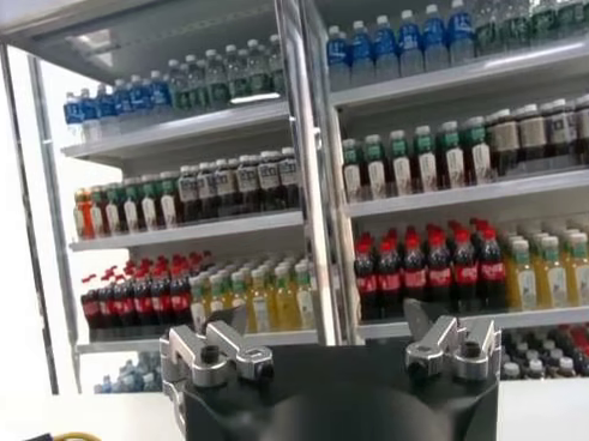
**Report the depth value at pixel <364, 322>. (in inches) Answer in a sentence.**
The distance between the lens and pixel <364, 322> is 45 in.

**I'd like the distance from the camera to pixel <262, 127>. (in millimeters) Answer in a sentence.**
Pixel <262, 127> appears at a camera distance of 1374 mm.

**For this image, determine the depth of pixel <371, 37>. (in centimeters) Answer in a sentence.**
In this image, the depth of pixel <371, 37> is roughly 114 cm.

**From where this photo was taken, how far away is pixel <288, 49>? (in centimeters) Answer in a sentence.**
From where the picture was taken, pixel <288, 49> is about 107 cm away.

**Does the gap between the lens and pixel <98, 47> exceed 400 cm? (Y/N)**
N

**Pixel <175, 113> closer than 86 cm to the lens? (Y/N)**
N

